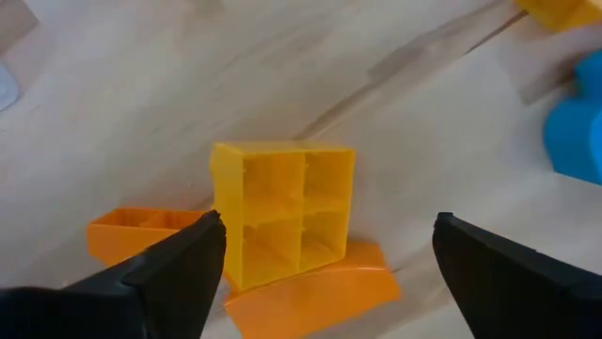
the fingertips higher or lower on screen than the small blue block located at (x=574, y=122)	lower
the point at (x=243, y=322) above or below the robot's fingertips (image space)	below
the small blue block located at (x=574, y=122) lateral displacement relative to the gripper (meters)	right by 0.127
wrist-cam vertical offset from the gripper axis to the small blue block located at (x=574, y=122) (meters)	up by 0.027
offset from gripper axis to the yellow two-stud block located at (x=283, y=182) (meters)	left by 0.020; up by 0.002
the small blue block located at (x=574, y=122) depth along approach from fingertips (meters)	0.056
